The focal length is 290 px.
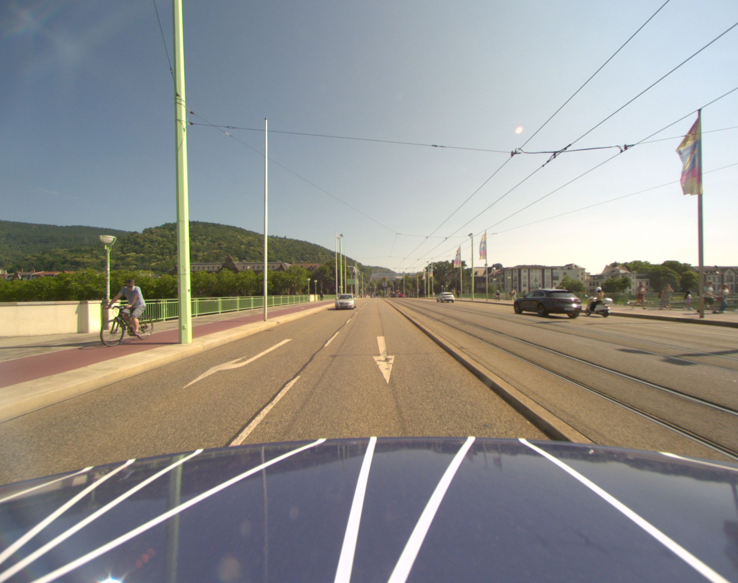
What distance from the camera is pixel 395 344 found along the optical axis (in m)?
8.91

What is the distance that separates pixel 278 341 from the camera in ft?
33.5

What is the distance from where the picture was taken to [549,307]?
15052 millimetres

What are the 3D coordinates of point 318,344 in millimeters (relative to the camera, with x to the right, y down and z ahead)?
(-1649, 1728, 9469)

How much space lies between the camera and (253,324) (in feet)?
45.0

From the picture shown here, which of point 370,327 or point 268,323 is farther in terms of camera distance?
point 268,323

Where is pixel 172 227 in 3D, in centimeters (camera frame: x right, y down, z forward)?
(-540, -176, 807)

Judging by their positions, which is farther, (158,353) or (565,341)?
(565,341)

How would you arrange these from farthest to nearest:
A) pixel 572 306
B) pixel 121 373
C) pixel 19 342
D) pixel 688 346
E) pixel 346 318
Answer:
1. pixel 346 318
2. pixel 572 306
3. pixel 19 342
4. pixel 688 346
5. pixel 121 373

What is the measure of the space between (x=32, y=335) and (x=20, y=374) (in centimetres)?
540

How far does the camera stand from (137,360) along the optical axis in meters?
6.77

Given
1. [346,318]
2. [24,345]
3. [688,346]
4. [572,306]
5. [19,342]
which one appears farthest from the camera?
[346,318]

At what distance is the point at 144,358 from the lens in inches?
275

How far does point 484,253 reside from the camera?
40.1m

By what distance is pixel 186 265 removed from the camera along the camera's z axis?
8238mm

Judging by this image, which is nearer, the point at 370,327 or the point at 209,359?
the point at 209,359

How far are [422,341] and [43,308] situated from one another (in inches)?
476

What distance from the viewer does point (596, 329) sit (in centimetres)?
1150

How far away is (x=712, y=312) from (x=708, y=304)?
46 cm

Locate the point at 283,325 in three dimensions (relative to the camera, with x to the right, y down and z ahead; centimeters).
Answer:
(-438, 175, 1485)

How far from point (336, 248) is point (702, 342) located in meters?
35.7

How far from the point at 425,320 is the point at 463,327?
119 inches

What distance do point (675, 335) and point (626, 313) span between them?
9324 millimetres
